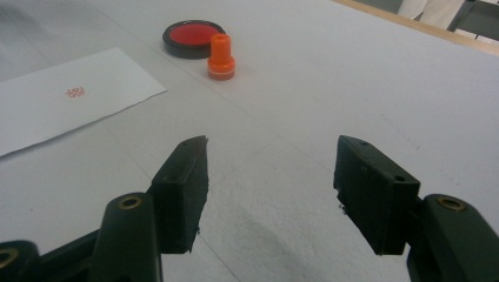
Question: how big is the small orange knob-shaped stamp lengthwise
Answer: 3.9 cm

